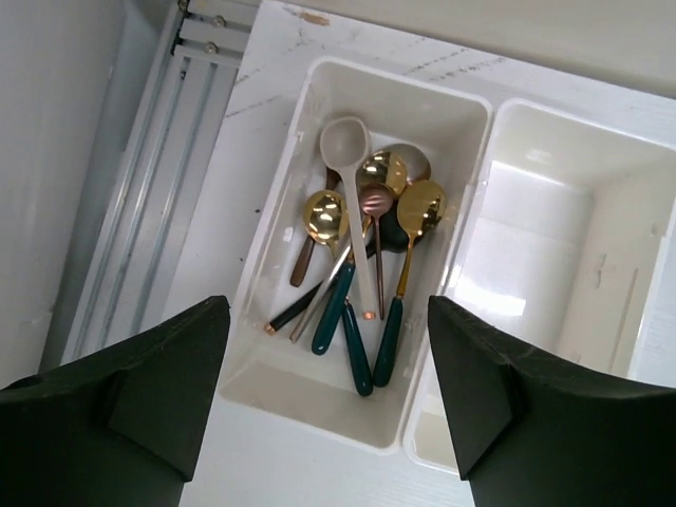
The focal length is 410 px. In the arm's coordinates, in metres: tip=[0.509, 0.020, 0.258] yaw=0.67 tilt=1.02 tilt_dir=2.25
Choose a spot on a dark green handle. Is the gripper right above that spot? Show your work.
Dark green handle: pixel (383, 369)
Going straight down, the gripper lands at: (340, 309)
Error right in the picture ≈ 0.037 m
Error up in the picture ≈ -0.051 m
Picture right, in the arm's axes = (cos(yaw), sin(yaw)) = (cos(0.67), sin(0.67)) = (0.784, 0.621)
Picture up, in the arm's axes = (-sin(yaw), cos(yaw)) = (-0.621, 0.784)
Move = error right * picture right + error up * picture up = 0.037 * (0.784, 0.621) + (-0.051) * (-0.621, 0.784) = (0.061, -0.017) m
Target = tip + move = (0.509, 0.020) + (0.061, -0.017) = (0.570, 0.003) m
Distance to move = sqrt(0.061^2 + (-0.017)^2) = 0.063 m
Lined up (within 0.02 m)? 0.063 >= 0.02, so no
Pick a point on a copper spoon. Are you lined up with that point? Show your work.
Copper spoon: pixel (376, 200)
Going straight down, the gripper lands at: (340, 309)
Error right in the picture ≈ 0.032 m
Error up in the picture ≈ 0.091 m
Picture right, in the arm's axes = (cos(yaw), sin(yaw)) = (cos(0.67), sin(0.67)) = (0.784, 0.621)
Picture up, in the arm's axes = (-sin(yaw), cos(yaw)) = (-0.621, 0.784)
Move = error right * picture right + error up * picture up = 0.032 * (0.784, 0.621) + 0.091 * (-0.621, 0.784) = (-0.031, 0.091) m
Target = tip + move = (0.509, 0.020) + (-0.031, 0.091) = (0.478, 0.111) m
Distance to move = sqrt((-0.031)^2 + 0.091^2) = 0.096 m
Lined up (within 0.02 m)? 0.096 >= 0.02, so no
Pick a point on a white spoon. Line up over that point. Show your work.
White spoon: pixel (345, 137)
Going straight down, the gripper lands at: (340, 309)
Error right in the picture ≈ 0.007 m
Error up in the picture ≈ 0.149 m
Picture right, in the arm's axes = (cos(yaw), sin(yaw)) = (cos(0.67), sin(0.67)) = (0.784, 0.621)
Picture up, in the arm's axes = (-sin(yaw), cos(yaw)) = (-0.621, 0.784)
Move = error right * picture right + error up * picture up = 0.007 * (0.784, 0.621) + 0.149 * (-0.621, 0.784) = (-0.087, 0.121) m
Target = tip + move = (0.509, 0.020) + (-0.087, 0.121) = (0.422, 0.141) m
Distance to move = sqrt((-0.087)^2 + 0.121^2) = 0.149 m
Lined up before moving (within 0.02 m)? 0.149 >= 0.02, so no
